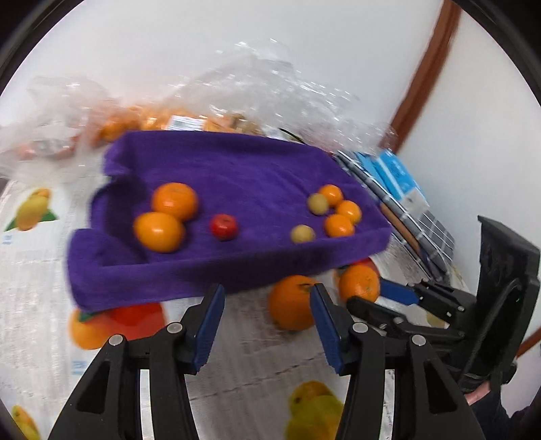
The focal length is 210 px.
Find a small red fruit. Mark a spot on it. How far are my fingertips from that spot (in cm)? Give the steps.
Where the fingertips would meet: pixel (267, 289), depth ≈ 13.1 cm
Small red fruit: pixel (222, 226), depth ≈ 17.6 cm
Ahead = object depth - fingertip depth = 17.6 - 13.1 = 4.5 cm
Right of the fingertips ≈ -3.8 cm
Down from the fingertips ≈ -4.2 cm
Total distance = sqrt(ahead^2 + right^2 + down^2) = sqrt(4.5^2 + (-3.8)^2 + (-4.2)^2) = 7.2 cm
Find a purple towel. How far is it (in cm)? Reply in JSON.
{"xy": [236, 176], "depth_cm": 26.2}
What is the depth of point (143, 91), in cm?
26.7
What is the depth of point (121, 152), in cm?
17.5
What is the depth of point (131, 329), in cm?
11.0
